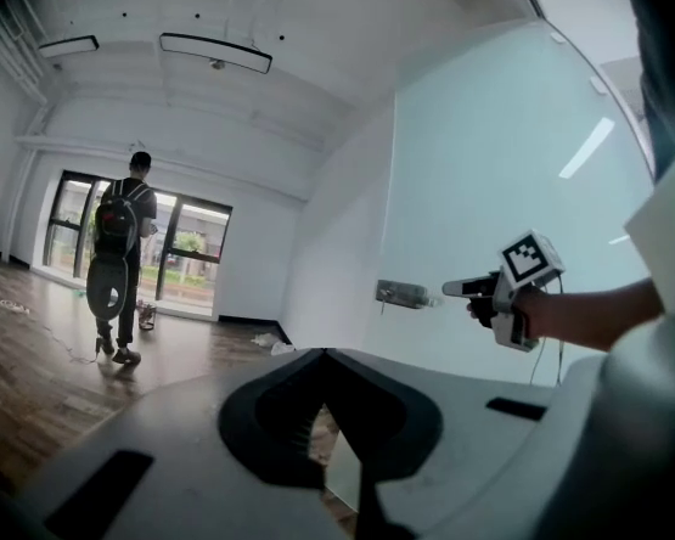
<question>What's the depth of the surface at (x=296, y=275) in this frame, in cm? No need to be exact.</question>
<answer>around 250 centimetres</answer>
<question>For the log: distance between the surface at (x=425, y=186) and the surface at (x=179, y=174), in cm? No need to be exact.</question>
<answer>around 318 centimetres</answer>
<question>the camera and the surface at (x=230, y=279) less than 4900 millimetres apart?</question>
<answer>yes</answer>
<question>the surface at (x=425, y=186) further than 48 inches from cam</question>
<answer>no</answer>
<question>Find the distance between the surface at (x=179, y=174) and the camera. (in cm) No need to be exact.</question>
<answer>around 194 centimetres</answer>
